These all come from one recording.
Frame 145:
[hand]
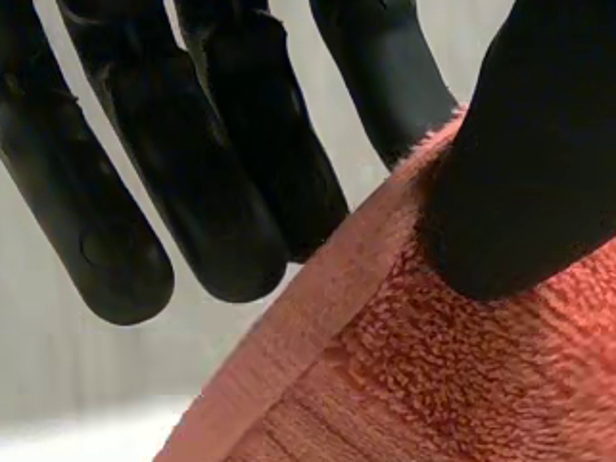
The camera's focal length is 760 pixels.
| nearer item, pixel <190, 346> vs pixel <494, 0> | pixel <190, 346> |
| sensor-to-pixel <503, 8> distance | 826 millimetres |
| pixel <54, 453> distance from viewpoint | 579 millimetres |
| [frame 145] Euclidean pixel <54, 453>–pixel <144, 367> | 125 millimetres |
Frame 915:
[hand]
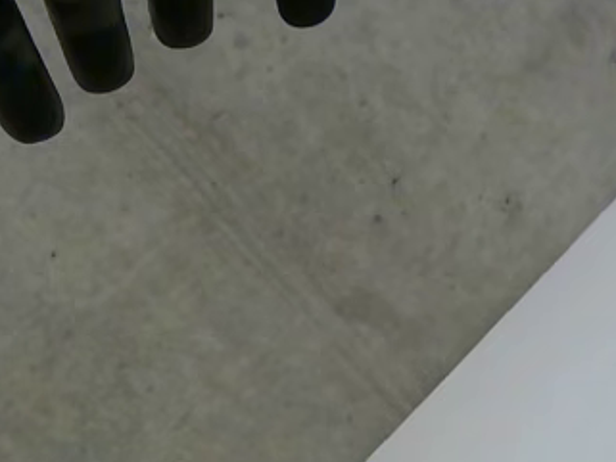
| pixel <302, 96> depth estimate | 701 millimetres |
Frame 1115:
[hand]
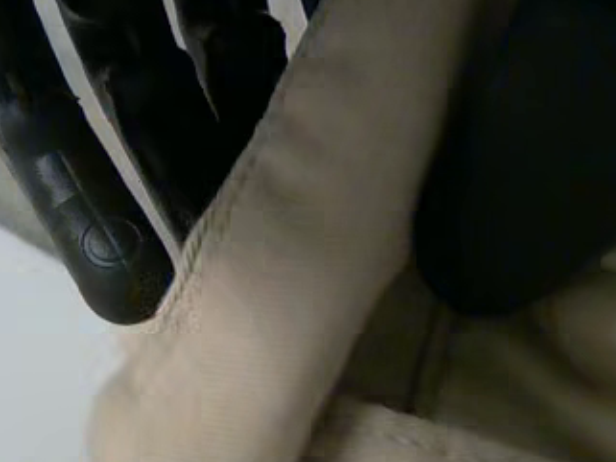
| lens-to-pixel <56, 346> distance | 459 millimetres |
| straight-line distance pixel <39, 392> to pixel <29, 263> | 89 millimetres |
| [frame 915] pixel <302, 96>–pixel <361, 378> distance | 263 millimetres |
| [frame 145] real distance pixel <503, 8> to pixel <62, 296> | 542 millimetres |
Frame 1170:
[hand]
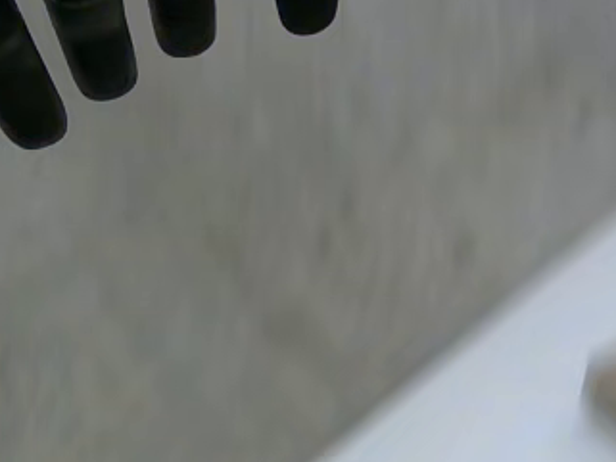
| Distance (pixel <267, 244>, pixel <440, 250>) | 165 millimetres |
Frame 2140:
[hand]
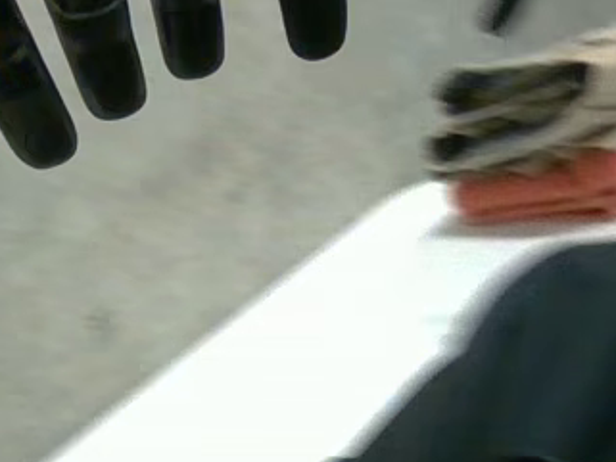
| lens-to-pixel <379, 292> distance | 640 millimetres |
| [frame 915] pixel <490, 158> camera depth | 740 millimetres |
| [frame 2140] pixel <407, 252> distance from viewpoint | 706 millimetres |
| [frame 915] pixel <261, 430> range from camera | 652 millimetres |
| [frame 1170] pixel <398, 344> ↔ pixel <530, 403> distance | 176 millimetres |
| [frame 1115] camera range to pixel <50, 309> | 470 millimetres |
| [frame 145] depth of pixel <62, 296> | 645 millimetres |
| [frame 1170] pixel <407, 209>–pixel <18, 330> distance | 337 millimetres |
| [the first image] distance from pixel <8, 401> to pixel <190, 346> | 164 millimetres |
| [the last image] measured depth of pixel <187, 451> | 517 millimetres |
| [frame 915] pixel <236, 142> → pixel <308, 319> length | 169 millimetres |
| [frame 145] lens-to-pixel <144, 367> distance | 682 millimetres |
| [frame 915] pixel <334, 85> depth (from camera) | 710 millimetres |
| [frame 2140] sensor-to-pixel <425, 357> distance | 484 millimetres |
